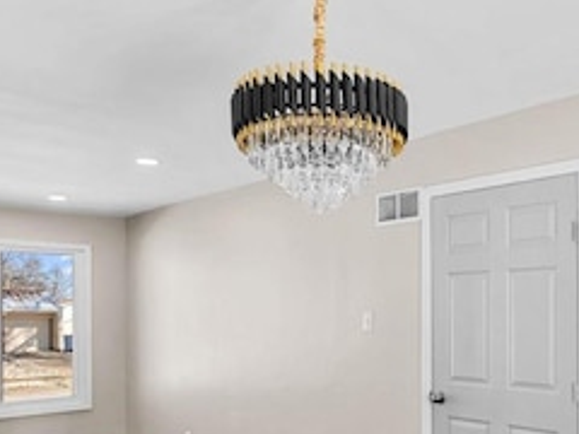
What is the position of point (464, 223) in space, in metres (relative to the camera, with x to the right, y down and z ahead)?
(0.99, 0.03, 3.36)

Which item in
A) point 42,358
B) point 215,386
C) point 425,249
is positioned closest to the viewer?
point 425,249

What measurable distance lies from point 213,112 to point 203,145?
0.69 m

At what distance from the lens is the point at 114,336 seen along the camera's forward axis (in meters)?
7.07

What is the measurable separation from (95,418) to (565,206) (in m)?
5.61

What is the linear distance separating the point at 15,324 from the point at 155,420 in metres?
1.64

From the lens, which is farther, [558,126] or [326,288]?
[326,288]

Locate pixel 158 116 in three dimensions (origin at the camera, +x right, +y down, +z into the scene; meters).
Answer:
(-0.63, -0.50, 3.64)

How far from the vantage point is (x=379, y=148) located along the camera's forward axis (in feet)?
6.25

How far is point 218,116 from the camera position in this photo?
3576 millimetres

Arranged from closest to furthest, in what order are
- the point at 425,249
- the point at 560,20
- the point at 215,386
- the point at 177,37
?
the point at 560,20 < the point at 177,37 < the point at 425,249 < the point at 215,386

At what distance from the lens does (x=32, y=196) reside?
6.13 metres

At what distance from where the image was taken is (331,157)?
6.14ft

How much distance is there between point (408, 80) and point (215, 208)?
3114 millimetres

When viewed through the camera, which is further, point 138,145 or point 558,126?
point 138,145

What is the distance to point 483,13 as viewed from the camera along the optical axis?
2236 millimetres

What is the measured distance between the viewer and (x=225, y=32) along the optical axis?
101 inches

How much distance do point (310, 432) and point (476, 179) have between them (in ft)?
7.14

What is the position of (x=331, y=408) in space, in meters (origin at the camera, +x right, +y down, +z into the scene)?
(0.31, 1.32, 4.14)

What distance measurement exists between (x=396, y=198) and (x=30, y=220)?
170 inches

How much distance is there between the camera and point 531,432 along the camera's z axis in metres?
2.86

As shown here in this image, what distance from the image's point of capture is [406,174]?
3.79m

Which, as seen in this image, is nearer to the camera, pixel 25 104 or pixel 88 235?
pixel 25 104
